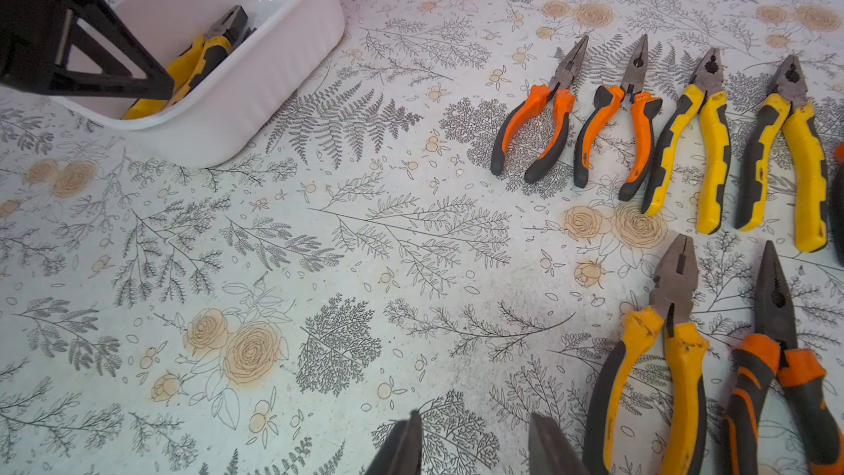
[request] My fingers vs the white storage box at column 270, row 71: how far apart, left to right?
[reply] left 7.2 inches
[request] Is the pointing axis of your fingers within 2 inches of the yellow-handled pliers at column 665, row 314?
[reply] no
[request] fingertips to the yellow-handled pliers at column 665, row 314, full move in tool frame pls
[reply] right 4.7 inches, down 1.5 inches, forward 4.2 inches
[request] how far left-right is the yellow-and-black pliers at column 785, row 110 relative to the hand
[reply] right 9.7 inches
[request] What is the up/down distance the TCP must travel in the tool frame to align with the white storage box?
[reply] up 3.4 inches
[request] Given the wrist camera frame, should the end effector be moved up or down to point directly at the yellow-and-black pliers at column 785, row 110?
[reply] up
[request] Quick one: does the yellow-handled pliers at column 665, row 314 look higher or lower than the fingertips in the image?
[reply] higher
